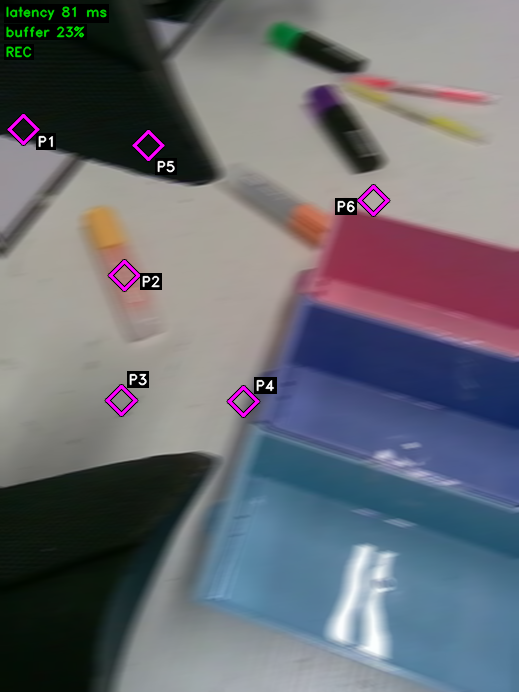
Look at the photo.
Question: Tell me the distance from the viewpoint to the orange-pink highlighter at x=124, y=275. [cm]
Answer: 33.0

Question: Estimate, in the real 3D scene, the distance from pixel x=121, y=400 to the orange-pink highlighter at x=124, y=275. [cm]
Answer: 8.8

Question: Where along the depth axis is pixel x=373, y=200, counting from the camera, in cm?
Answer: 38.9

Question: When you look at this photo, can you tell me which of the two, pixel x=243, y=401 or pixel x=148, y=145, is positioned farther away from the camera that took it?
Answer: pixel x=243, y=401

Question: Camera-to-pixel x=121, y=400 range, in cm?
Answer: 29.9

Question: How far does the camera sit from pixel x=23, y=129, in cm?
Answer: 11.0

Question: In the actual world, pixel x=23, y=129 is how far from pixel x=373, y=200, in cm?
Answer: 32.3

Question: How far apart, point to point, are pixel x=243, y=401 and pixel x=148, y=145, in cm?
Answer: 20.1

